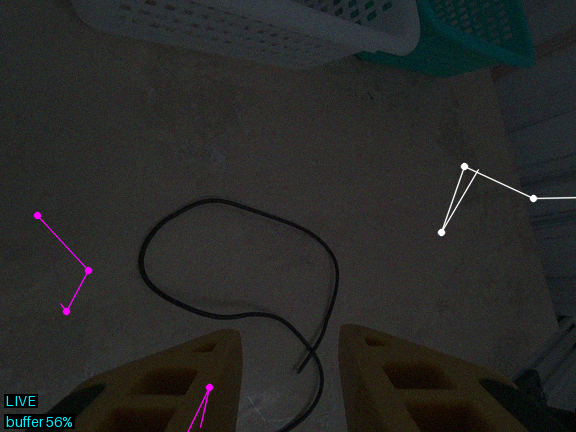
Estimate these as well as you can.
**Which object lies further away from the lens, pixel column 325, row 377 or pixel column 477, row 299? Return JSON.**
{"estimate": "pixel column 477, row 299"}

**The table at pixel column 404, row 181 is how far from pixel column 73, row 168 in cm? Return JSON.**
{"estimate_cm": 33.1}

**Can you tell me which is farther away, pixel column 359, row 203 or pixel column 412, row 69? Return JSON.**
{"estimate": "pixel column 412, row 69"}

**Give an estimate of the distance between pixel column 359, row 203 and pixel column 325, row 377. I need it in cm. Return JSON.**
{"estimate_cm": 16.4}

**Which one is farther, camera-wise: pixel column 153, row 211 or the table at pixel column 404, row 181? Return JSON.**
{"estimate": "table at pixel column 404, row 181"}

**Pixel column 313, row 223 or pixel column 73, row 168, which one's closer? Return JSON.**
{"estimate": "pixel column 73, row 168"}

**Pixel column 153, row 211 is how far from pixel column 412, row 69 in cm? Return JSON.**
{"estimate_cm": 37.8}

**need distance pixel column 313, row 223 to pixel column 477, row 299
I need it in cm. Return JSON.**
{"estimate_cm": 28.2}

